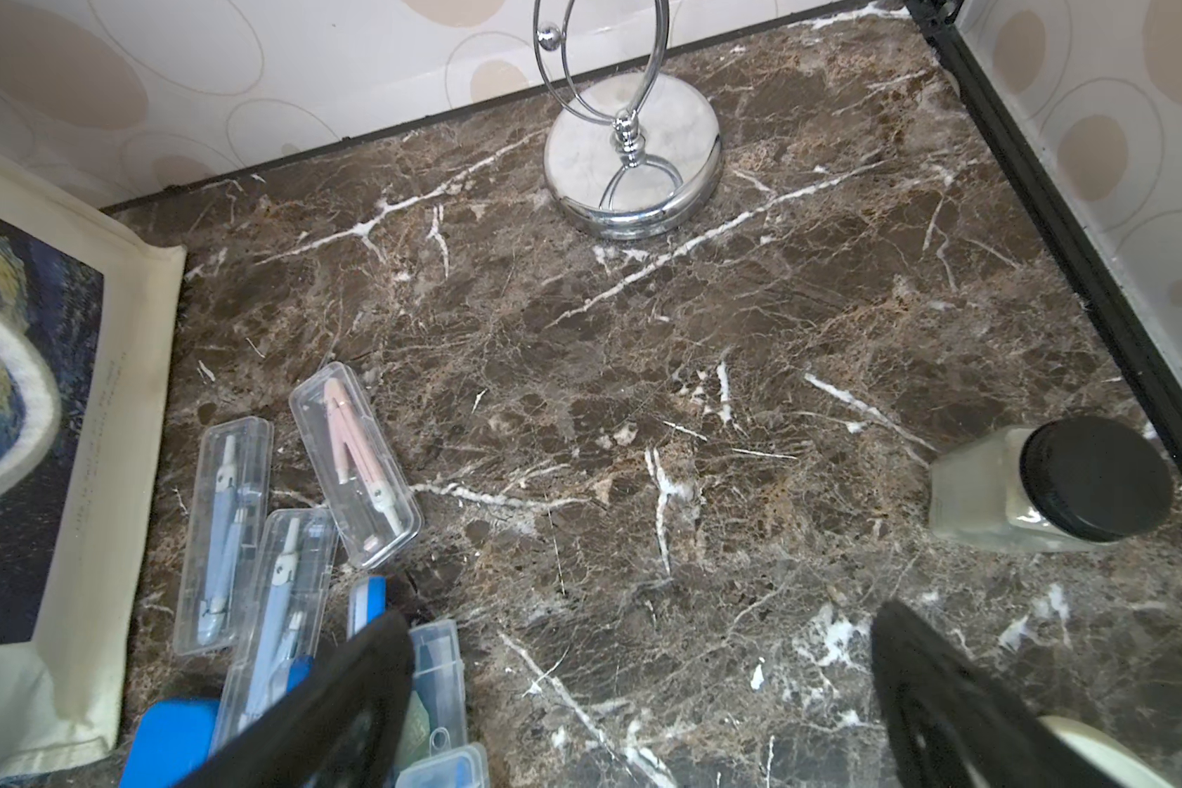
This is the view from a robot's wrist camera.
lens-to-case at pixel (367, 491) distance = 0.310 m
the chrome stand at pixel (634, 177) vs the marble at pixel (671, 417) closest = the marble
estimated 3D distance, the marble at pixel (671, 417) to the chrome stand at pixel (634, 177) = 0.174 m
